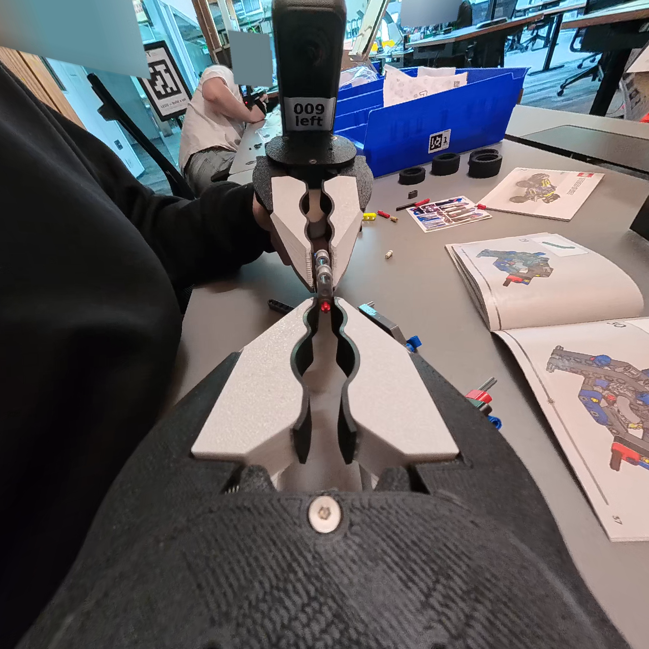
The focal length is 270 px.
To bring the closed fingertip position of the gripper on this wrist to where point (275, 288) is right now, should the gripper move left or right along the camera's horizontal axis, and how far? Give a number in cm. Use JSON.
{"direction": "left", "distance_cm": 5.7}

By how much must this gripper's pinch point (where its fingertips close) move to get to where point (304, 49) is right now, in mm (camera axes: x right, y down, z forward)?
(-13, -162, 22)

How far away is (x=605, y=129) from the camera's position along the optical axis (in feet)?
1.537

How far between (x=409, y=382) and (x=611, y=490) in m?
0.146

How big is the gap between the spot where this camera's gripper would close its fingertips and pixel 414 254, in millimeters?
205

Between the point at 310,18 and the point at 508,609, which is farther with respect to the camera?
the point at 310,18

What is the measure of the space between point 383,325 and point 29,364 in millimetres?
226

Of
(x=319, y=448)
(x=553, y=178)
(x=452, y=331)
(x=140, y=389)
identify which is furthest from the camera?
(x=553, y=178)

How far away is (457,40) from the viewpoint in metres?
2.461

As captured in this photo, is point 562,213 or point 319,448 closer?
point 319,448

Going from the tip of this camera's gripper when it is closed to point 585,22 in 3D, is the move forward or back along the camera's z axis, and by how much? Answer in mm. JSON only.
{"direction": "forward", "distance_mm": 1242}

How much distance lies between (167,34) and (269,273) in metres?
5.905

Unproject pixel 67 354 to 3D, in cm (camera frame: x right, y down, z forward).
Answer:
(-15.7, 1.9, 16.7)

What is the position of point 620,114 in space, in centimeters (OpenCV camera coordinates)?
(238.4, -168.7, 219.1)

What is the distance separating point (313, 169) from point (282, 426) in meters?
0.205

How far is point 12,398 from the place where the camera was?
0.459 feet

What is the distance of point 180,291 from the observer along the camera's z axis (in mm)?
355

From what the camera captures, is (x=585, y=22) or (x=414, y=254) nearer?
(x=414, y=254)

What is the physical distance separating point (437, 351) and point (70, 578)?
0.712 ft

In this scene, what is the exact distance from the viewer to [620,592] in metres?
0.115

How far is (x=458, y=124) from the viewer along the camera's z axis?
1.575 feet

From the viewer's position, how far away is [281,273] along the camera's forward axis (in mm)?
339

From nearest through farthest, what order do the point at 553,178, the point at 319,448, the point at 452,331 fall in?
the point at 319,448 < the point at 452,331 < the point at 553,178

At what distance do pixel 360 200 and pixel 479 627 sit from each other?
204mm

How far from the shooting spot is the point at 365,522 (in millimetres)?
49

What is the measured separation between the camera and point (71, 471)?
0.158 metres

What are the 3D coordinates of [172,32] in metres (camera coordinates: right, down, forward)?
(-2.200, -4.222, 3.934)
